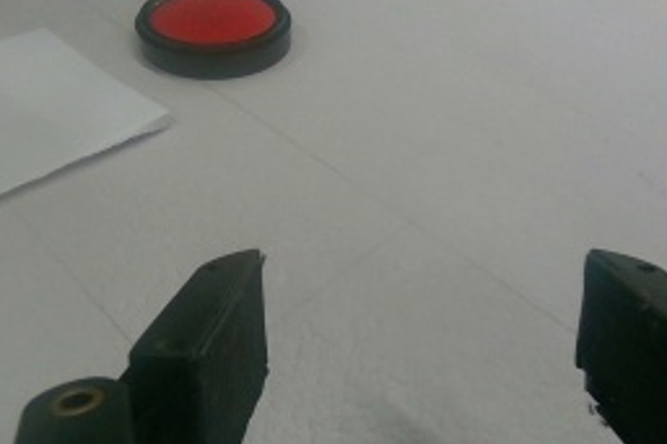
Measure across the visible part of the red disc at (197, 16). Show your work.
Real span ≈ 5.5 cm
Opposite edges: (151, 16), (276, 16)
Apparent span = 276 - 151 = 125 px
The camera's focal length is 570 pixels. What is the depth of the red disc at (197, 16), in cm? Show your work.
Distance = focal length * real span / apparent span = 570 * 5.5 / 125 = 25.1 cm
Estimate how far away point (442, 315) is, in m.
0.17
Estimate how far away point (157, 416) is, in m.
0.07
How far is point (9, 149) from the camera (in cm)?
20.2
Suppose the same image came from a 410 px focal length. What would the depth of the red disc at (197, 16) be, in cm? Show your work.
Distance = focal length * real span / apparent span = 410 * 5.5 / 125 = 18.0 cm
